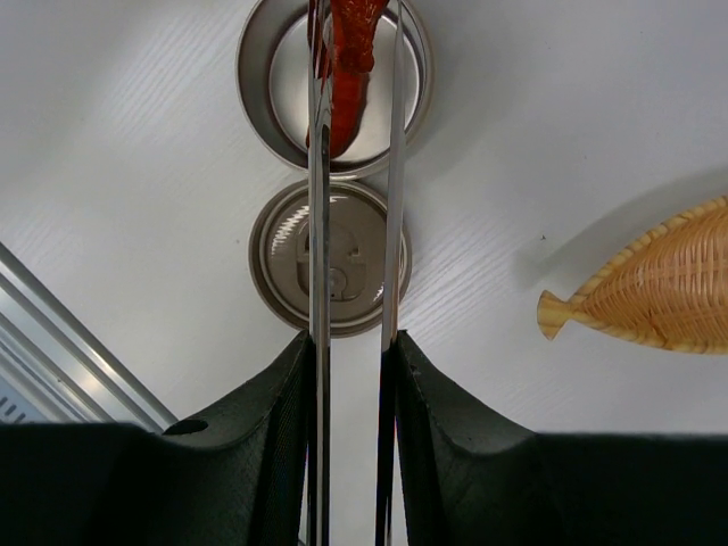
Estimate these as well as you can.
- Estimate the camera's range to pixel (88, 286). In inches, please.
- It's roughly 14.1 inches from the lens.
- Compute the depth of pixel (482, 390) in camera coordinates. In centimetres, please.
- Roughly 34.5 centimetres.
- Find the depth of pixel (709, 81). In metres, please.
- Maybe 0.269 metres.
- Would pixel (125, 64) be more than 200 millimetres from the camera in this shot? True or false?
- True
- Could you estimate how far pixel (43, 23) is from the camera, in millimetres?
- About 305 millimetres from the camera.
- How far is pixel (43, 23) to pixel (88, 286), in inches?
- Best guess: 7.5 inches.
